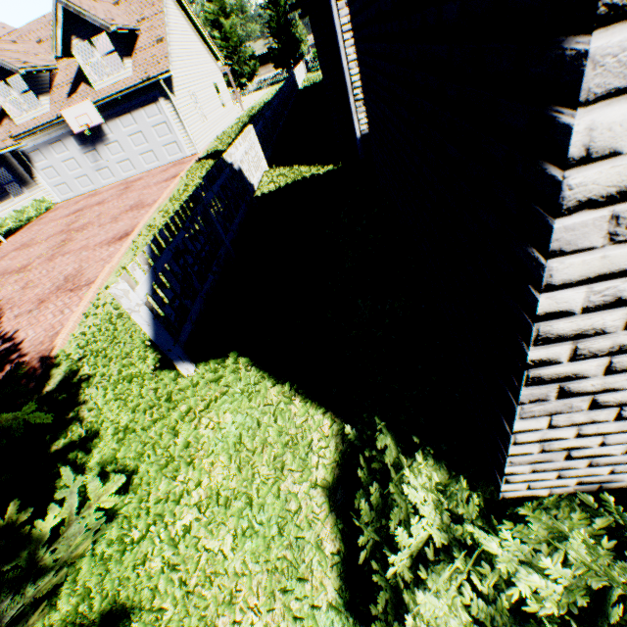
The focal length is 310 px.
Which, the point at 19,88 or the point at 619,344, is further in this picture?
the point at 19,88

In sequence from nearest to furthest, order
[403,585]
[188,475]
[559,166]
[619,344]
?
1. [559,166]
2. [619,344]
3. [403,585]
4. [188,475]

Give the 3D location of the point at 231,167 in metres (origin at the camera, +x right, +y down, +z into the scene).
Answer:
(-1.82, -3.26, 6.97)

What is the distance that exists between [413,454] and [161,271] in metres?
3.47

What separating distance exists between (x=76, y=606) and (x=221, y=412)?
6.68ft

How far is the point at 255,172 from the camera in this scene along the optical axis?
880 cm

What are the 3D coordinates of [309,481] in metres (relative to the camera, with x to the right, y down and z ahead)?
(-0.04, 1.45, 2.71)

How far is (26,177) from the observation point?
1759 cm

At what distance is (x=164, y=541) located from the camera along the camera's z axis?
291 centimetres

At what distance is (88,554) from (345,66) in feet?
28.5

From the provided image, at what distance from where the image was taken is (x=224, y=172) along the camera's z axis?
6.51m

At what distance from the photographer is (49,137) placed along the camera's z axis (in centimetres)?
1645

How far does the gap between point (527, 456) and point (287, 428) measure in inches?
83.5

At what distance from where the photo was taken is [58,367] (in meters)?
6.16

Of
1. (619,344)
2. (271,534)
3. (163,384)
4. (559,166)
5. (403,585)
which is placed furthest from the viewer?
(163,384)

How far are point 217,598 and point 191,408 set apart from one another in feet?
5.65

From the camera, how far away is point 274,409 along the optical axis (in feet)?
10.4

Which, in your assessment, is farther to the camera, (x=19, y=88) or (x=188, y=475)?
(x=19, y=88)

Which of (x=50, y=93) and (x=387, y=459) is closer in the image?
(x=387, y=459)

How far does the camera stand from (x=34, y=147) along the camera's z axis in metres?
16.8

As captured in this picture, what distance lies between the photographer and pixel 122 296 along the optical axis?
3.14 meters

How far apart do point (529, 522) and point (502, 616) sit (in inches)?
21.1

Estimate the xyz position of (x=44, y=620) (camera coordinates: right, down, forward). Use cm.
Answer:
(-255, 291, 297)
